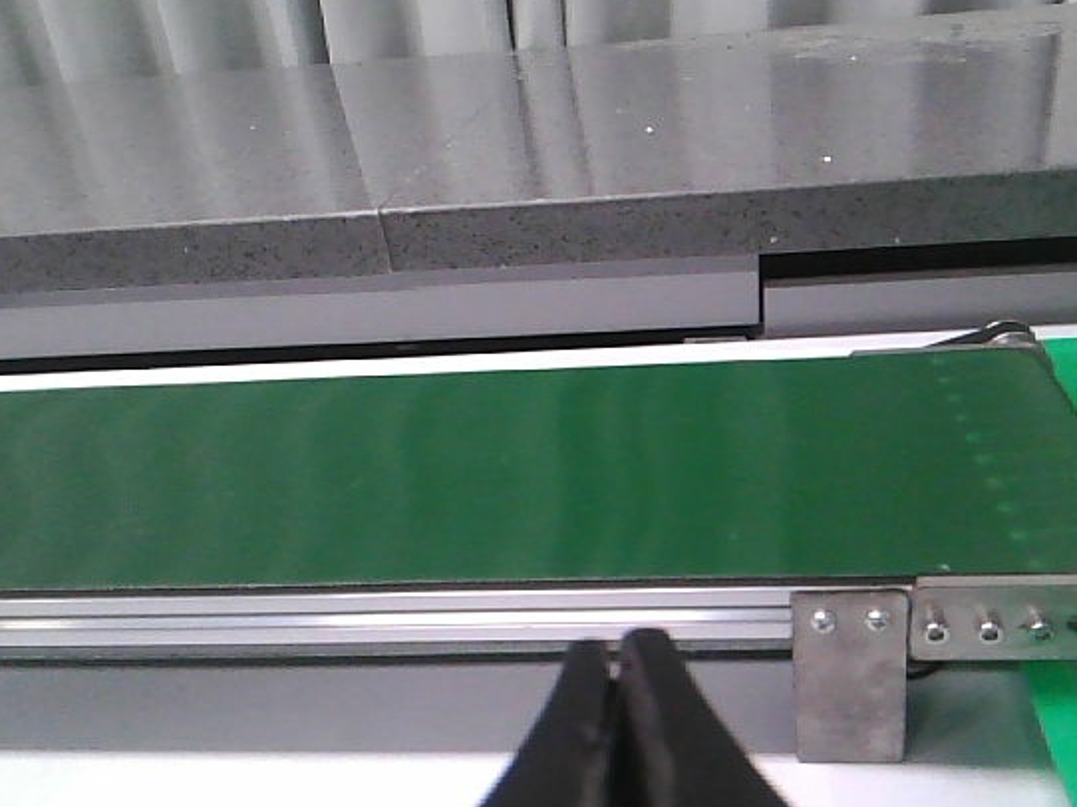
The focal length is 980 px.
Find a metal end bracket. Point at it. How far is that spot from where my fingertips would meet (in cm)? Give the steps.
Where the fingertips would meet: at (634, 710), depth ~ 11.7 cm
Metal end bracket: at (855, 672), depth ~ 29.6 cm
Forward = object depth - fingertip depth = 29.6 - 11.7 = 17.9 cm
Right of the fingertips ~ 7.1 cm
Down from the fingertips ~ 3.8 cm
Total distance = sqrt(forward**2 + right**2 + down**2) = sqrt(17.9**2 + 7.1**2 + 3.8**2) = 19.6 cm
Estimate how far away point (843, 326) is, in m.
0.603
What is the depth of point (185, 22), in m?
1.159
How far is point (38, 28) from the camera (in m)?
1.201
